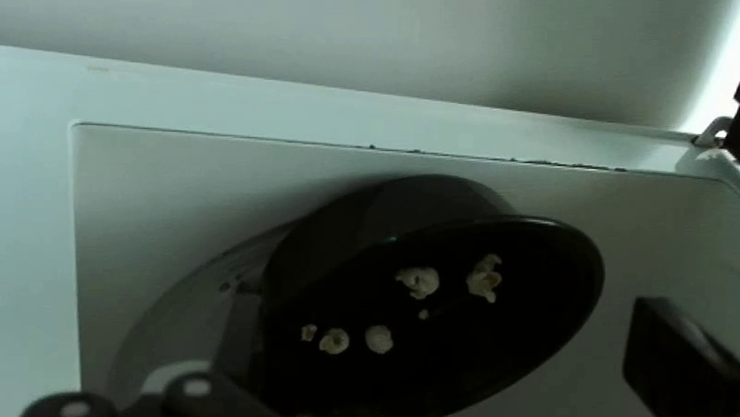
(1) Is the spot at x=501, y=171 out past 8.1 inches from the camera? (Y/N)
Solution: Y
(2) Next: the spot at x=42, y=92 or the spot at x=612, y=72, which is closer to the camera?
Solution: the spot at x=42, y=92
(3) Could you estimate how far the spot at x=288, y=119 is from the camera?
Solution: about 11.3 inches
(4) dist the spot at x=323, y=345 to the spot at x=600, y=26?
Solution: about 8.5 inches
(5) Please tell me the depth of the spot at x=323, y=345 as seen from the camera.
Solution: about 14.3 inches
